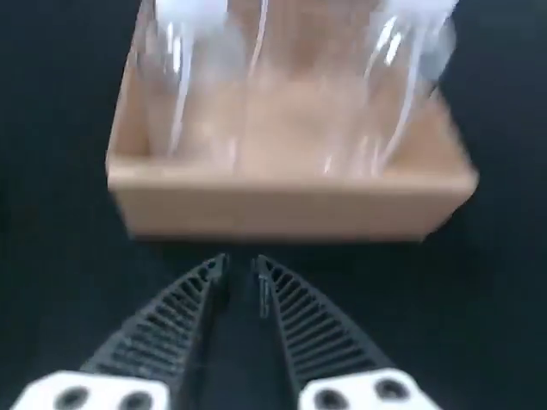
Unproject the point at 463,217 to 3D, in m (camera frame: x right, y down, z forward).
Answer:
(0.098, 0.006, 0.204)

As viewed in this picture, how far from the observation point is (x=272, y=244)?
0.624 ft

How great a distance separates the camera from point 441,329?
176mm

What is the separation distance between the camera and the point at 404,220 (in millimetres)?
180

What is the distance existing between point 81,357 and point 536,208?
9.15 inches

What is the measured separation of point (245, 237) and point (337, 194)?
2.19 inches

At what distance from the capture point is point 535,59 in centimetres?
28.7

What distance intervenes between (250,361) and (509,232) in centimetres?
14.5

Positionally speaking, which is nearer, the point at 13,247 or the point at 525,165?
the point at 13,247

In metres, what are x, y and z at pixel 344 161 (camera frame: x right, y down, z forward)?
(0.039, -0.024, 0.216)

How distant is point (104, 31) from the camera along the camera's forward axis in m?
0.238

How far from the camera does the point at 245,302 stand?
0.174 m

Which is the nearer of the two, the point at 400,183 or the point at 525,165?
the point at 400,183

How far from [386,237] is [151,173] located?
0.387 feet

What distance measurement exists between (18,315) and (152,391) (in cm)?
12.4

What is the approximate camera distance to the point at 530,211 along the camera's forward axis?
0.691 ft

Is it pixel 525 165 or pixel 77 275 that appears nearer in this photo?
pixel 77 275

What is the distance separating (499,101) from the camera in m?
0.258

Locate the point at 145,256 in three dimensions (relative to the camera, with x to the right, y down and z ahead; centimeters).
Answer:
(-5.9, 2.4, 18.0)

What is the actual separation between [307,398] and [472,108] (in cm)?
23.3

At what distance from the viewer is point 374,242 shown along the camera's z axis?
7.66 inches
